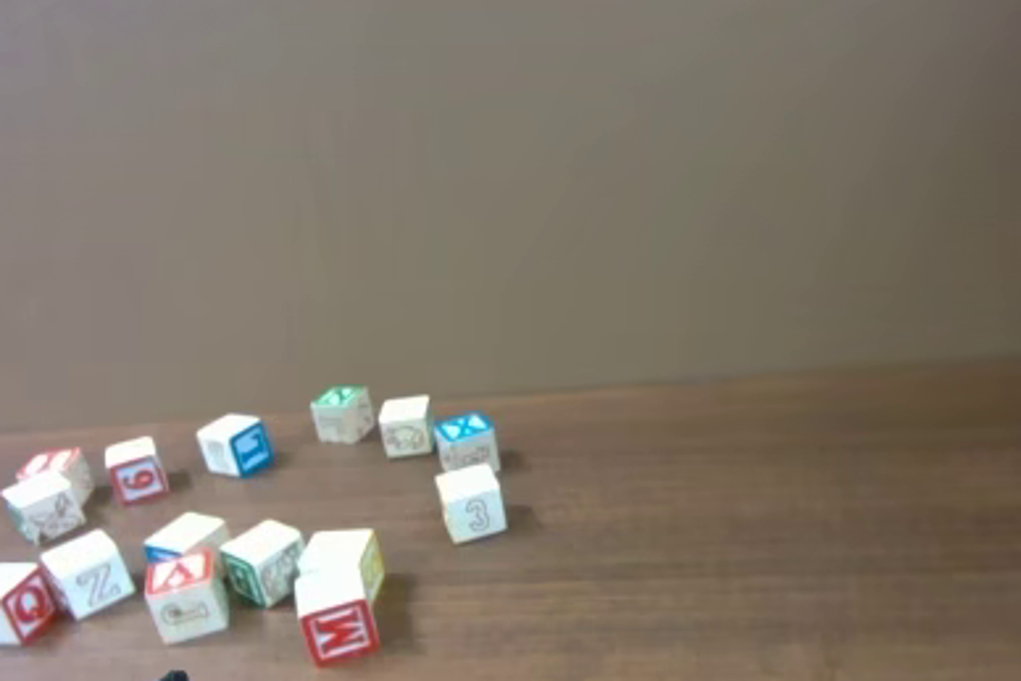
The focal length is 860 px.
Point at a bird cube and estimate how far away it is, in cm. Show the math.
Location: (185, 577)
Edges: (176, 559), (201, 634)
Size in the image = √((201 - 176)² + (634 - 559)²) = 79 px
True size ≈ 3.8 cm
Depth = focal length · true size / size in the image = 860 · 3.8 / 79 = 41.4 cm
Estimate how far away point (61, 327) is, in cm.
63.2
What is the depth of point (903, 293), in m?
0.601
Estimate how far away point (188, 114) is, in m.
0.561
